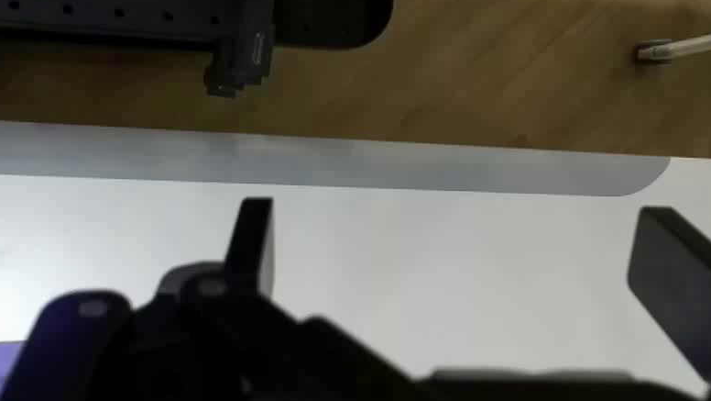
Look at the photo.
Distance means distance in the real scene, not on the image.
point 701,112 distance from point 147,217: 59.7in
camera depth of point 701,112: 63.6in
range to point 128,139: 18.1in
